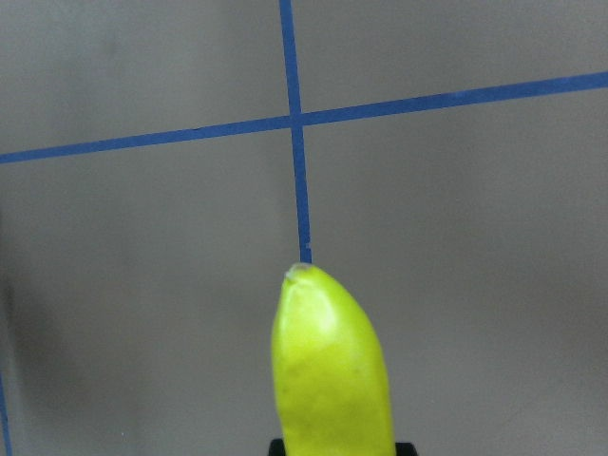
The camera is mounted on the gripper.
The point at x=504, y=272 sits 31.8 cm from the camera.
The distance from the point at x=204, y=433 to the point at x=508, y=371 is 28.4 cm.
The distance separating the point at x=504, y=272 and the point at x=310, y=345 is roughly 24.6 cm.
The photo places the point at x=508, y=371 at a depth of 32.4 cm.
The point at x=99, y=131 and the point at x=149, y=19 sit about 11.7 cm from each other.
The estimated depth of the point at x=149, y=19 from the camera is 39.5 cm.
